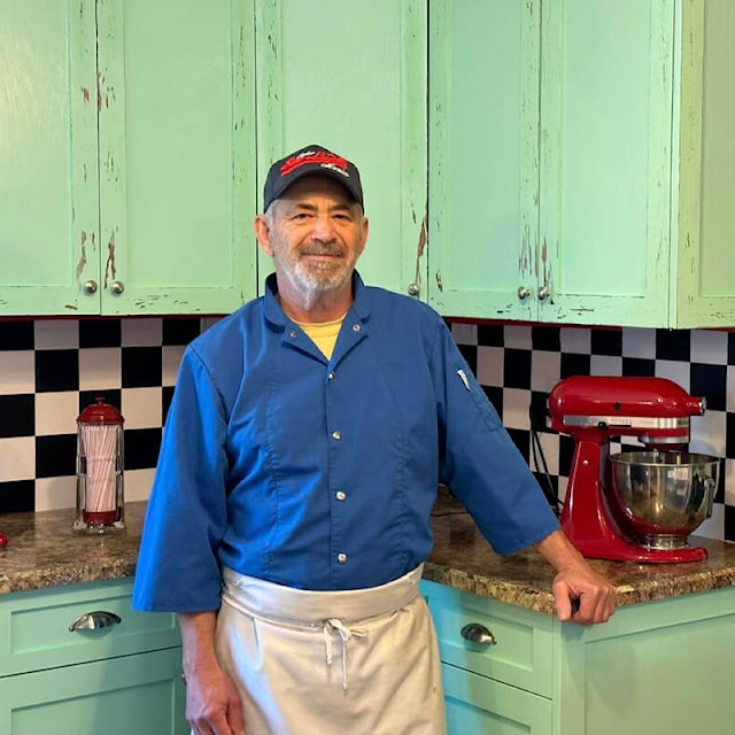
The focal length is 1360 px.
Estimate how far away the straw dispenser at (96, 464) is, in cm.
293.2
